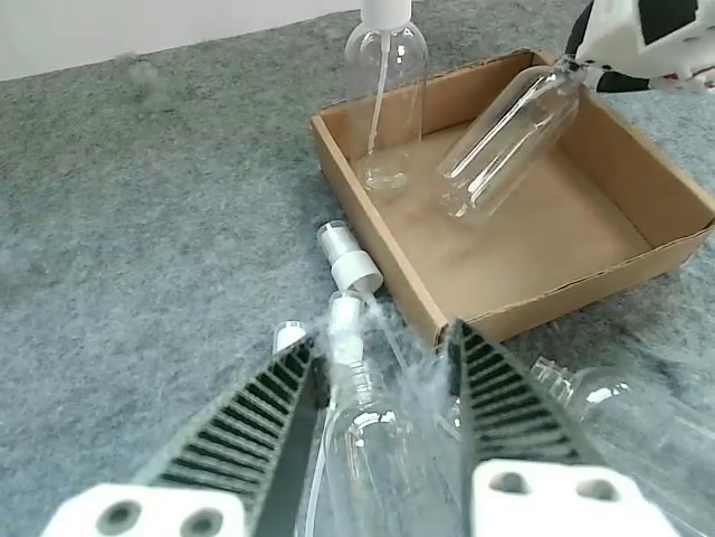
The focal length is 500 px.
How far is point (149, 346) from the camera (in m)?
0.250
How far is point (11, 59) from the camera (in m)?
0.369
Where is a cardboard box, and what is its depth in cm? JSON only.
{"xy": [604, 217], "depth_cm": 28.6}
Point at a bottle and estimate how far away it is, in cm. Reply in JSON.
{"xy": [385, 49], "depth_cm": 23.1}
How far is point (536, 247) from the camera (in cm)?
27.6
